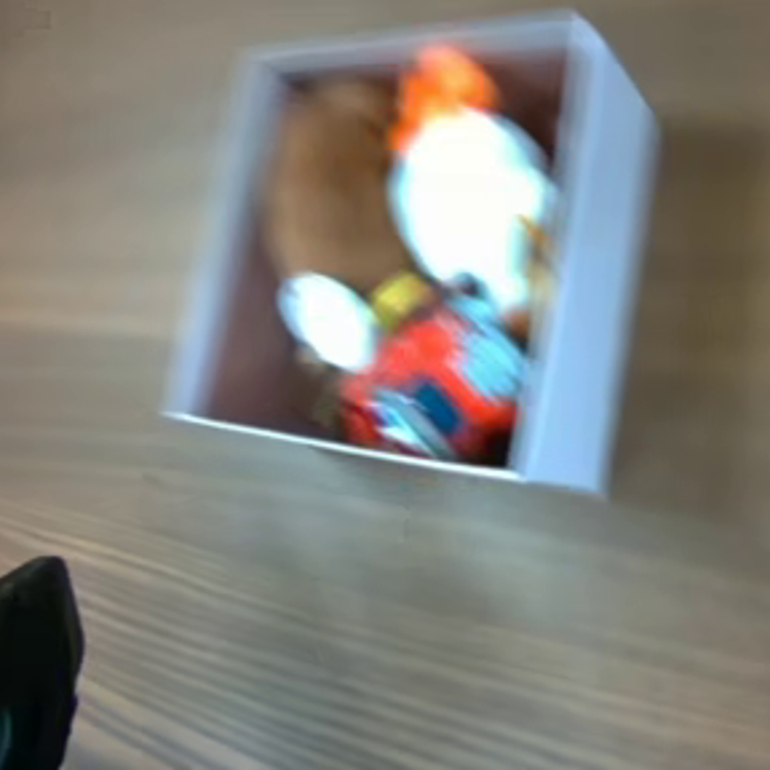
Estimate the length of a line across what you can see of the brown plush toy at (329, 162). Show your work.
Real size ≈ 10.4 cm
Edges: (320, 82), (343, 282)
Apparent size = √((343 − 320)² + (282 − 82)²) = 201 px
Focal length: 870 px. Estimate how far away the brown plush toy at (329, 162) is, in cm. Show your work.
Depth = focal length × real size ÷ apparent size = 870 × 10.4 ÷ 201 = 45.0 cm
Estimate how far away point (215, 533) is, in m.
0.499
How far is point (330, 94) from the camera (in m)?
0.435
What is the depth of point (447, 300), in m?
0.364
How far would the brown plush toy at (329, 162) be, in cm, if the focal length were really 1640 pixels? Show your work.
Depth = focal length × real size ÷ apparent size = 1640 × 10.4 ÷ 201 = 84.9 cm
